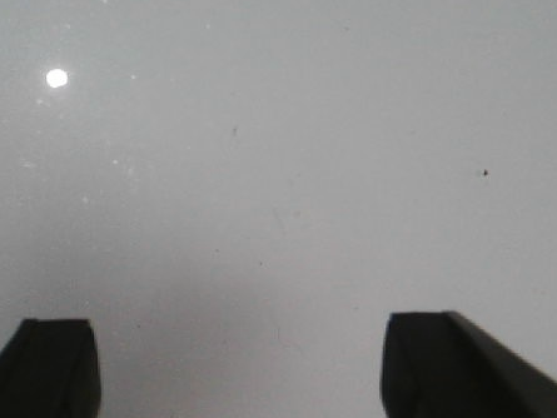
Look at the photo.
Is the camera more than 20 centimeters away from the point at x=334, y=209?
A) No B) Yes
B) Yes
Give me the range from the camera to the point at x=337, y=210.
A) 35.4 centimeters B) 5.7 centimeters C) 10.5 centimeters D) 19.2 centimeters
A) 35.4 centimeters
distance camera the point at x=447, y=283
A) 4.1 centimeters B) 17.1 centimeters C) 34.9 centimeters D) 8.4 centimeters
C) 34.9 centimeters
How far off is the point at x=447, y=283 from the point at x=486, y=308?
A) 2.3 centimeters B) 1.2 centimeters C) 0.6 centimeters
A) 2.3 centimeters
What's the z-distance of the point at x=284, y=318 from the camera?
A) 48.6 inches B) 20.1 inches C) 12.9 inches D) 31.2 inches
C) 12.9 inches
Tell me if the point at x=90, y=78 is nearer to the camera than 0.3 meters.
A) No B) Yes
A) No
